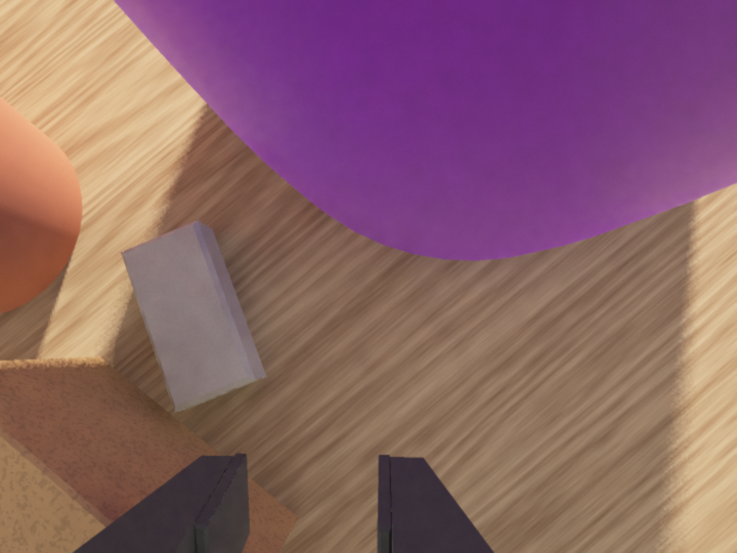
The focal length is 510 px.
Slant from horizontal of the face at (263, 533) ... 90°
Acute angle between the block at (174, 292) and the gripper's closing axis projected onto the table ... 68°
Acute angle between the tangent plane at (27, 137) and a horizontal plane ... 82°
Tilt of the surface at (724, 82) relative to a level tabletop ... 90°
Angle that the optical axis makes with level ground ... 82°
